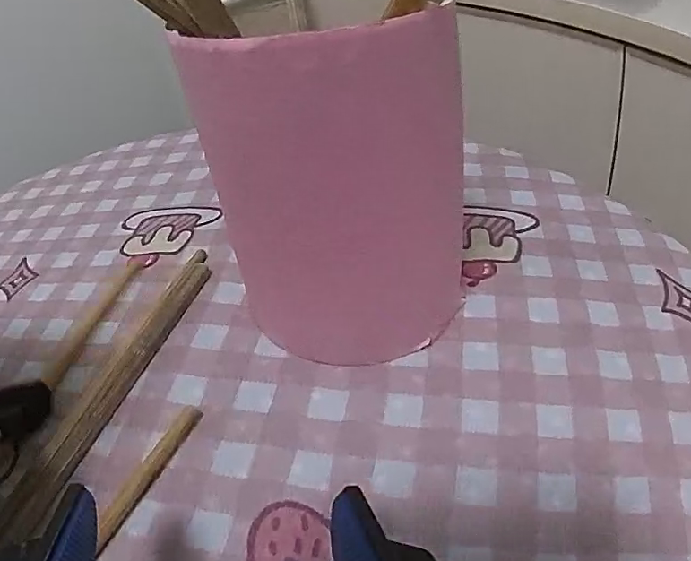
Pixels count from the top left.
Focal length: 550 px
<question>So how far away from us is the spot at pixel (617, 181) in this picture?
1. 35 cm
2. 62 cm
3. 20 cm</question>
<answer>1</answer>
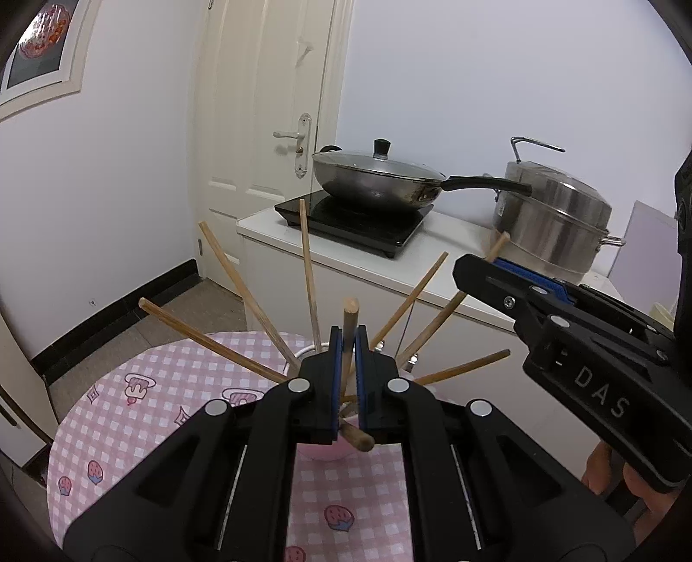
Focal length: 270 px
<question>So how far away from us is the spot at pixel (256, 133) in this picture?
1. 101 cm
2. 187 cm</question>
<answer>1</answer>
